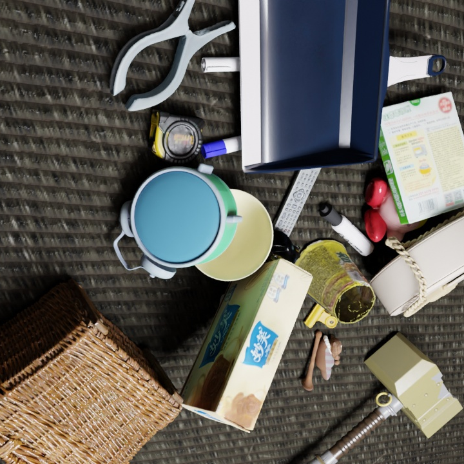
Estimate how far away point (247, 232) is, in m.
0.753
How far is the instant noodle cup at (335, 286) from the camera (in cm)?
88.4
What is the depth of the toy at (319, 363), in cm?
99.5
